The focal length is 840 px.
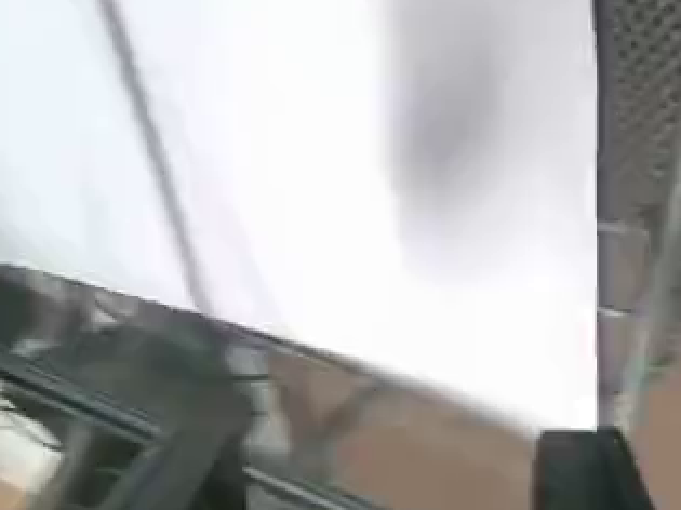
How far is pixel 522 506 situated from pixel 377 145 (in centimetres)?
14.3

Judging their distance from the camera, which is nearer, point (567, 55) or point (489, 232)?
point (567, 55)

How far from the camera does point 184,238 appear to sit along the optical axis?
0.282 m

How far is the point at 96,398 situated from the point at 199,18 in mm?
178

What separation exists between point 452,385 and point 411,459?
0.177 feet

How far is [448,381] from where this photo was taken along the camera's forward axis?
10.25 inches

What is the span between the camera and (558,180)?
0.601 feet

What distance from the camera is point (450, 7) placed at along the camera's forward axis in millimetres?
166

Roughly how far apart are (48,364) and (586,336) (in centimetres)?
22.6

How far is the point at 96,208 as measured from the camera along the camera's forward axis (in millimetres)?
298

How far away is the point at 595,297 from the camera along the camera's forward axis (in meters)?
0.203

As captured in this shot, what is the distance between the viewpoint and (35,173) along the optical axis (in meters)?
0.303

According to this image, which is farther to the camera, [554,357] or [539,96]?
[554,357]

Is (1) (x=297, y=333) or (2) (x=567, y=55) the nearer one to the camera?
(2) (x=567, y=55)

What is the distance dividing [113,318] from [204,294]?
2.93 inches

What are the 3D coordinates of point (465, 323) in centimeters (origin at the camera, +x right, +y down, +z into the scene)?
(3.6, 1.9, 23.6)

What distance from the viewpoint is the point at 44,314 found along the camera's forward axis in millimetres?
369

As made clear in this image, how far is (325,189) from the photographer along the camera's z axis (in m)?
0.228

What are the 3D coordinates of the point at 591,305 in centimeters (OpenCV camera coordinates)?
(6.3, 1.3, 20.5)

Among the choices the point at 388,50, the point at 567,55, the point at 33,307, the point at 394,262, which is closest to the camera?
the point at 567,55

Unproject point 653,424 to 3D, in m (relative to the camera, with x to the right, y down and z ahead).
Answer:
(0.183, 0.099, 0.477)

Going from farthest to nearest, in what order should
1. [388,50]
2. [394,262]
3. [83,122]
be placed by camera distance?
[83,122]
[394,262]
[388,50]
